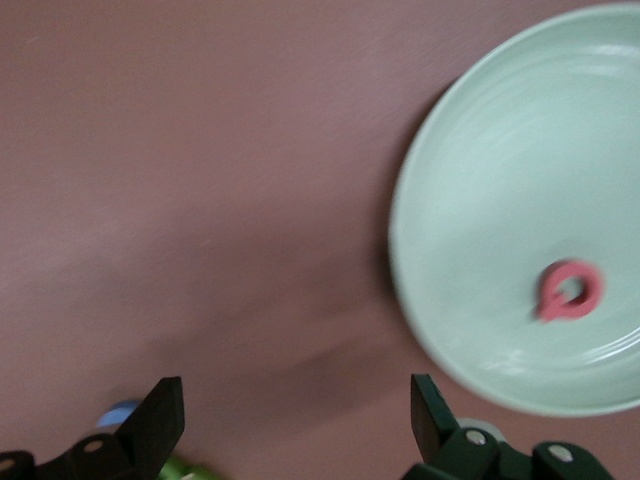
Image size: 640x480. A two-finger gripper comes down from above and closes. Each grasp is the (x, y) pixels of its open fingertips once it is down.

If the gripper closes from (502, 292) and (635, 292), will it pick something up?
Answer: Yes

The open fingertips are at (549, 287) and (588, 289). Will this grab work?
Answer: No

